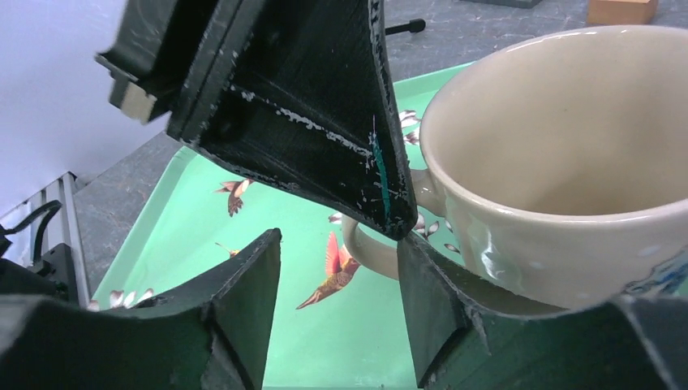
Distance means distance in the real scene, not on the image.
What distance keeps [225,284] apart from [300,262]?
201mm

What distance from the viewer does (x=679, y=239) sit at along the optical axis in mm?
86

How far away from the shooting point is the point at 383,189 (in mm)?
115

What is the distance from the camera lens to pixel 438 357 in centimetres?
8.7

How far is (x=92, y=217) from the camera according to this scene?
45.7 centimetres

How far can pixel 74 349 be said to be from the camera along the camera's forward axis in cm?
4.0

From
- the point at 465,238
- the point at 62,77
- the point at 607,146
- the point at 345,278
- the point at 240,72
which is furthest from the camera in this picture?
the point at 62,77

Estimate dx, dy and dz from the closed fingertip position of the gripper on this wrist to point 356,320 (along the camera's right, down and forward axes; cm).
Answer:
(1.1, 6.7, 8.7)

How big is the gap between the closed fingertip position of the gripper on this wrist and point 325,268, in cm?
13.0

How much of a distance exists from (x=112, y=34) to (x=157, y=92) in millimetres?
578

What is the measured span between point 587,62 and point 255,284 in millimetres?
143

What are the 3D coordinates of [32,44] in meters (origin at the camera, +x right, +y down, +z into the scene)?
(-0.428, -0.210, 0.482)

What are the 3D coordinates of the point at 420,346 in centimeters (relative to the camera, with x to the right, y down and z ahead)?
(2.4, 4.6, 10.6)

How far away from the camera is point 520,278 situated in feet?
0.361

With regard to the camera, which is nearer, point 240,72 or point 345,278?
point 240,72

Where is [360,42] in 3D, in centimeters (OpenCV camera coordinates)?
(0.5, -4.1, 9.5)

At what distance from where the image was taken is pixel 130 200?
451 millimetres

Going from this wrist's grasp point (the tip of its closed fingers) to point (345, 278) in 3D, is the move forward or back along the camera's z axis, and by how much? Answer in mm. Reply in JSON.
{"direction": "forward", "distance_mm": 112}

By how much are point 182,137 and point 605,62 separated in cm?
14.7

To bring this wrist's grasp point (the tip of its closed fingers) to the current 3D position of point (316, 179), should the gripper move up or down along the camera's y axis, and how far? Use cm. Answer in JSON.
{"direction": "up", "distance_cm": 2.2}

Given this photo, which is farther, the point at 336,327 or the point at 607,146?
the point at 336,327

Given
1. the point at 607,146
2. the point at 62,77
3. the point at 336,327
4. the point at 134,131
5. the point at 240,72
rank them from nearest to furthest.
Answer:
the point at 240,72 < the point at 607,146 < the point at 336,327 < the point at 62,77 < the point at 134,131

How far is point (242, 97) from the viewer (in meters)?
0.098

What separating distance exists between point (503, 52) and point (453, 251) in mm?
143

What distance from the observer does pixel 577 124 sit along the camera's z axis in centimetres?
14.3

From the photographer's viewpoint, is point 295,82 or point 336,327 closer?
point 295,82

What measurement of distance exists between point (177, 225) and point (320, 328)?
218 mm
